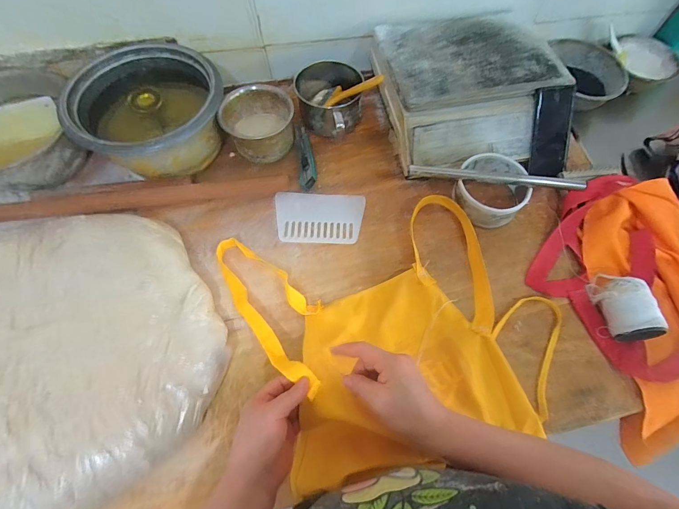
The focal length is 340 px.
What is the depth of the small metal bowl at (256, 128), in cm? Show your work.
Edges: (257, 83), (257, 163)
Actual size across the view: about 15.1 cm
Apparent size = 163 - 83 = 80 px
Distance = focal length * actual size / apparent size = 340 * 15.1 / 80 = 64.2 cm
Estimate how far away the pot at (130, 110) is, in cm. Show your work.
Edges: (57, 105), (220, 105)
Actual size across the view: about 29.6 cm
Apparent size = 220 - 57 = 163 px
Distance = focal length * actual size / apparent size = 340 * 29.6 / 163 = 61.7 cm
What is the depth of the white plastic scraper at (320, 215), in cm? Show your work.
Edges: (275, 217), (362, 220)
Actual size across the view: about 15.7 cm
Apparent size = sqrt((362 - 275)^2 + (220 - 217)^2) = 87 px
Distance = focal length * actual size / apparent size = 340 * 15.7 / 87 = 61.4 cm
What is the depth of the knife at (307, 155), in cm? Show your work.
Edges: (303, 126), (307, 192)
Actual size across the view: about 12.5 cm
Apparent size = sqrt((307 - 303)^2 + (192 - 126)^2) = 66 px
Distance = focal length * actual size / apparent size = 340 * 12.5 / 66 = 64.4 cm
